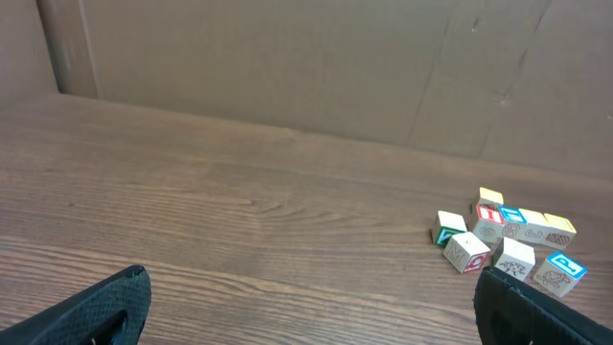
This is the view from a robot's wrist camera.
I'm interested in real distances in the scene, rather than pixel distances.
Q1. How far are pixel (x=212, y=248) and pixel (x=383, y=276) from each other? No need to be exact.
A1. 18 centimetres

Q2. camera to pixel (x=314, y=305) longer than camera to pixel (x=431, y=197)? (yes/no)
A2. No

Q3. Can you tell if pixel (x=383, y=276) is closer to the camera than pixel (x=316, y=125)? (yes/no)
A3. Yes

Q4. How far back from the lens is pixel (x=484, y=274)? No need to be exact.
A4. 9 centimetres

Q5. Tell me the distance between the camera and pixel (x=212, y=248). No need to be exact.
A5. 32 centimetres

